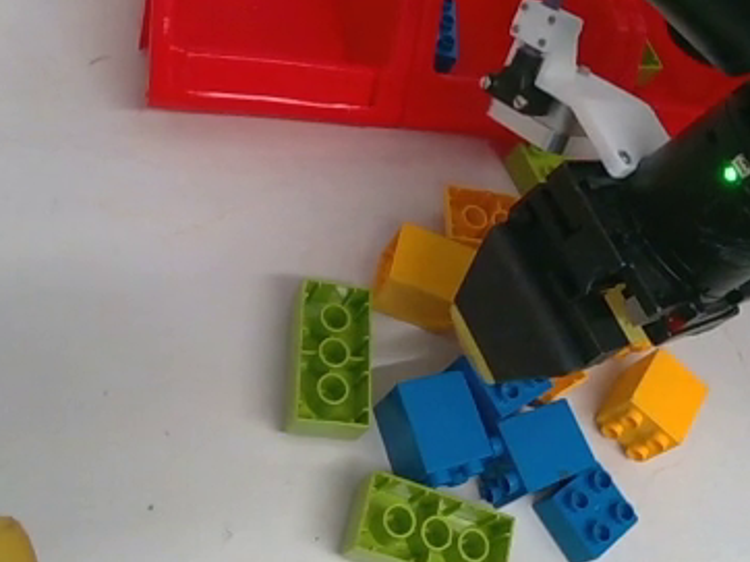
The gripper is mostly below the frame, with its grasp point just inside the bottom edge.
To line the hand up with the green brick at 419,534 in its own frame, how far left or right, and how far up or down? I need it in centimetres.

0.6 cm left, 16.2 cm down

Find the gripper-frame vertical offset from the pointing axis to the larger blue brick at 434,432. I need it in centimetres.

13.5 cm down

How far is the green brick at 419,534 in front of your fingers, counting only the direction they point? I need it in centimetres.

16.8 cm

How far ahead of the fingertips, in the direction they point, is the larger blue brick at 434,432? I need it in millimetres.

195 mm

